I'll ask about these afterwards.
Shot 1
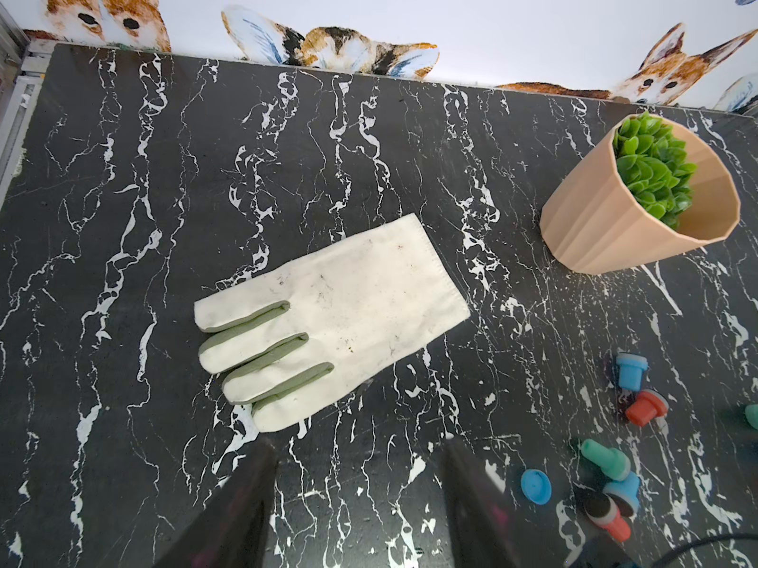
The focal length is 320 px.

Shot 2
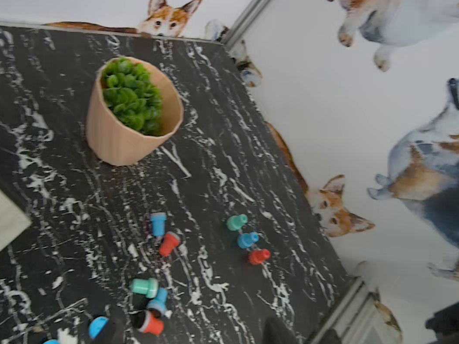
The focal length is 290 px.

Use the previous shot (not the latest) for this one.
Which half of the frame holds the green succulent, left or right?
right

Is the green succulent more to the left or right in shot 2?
left

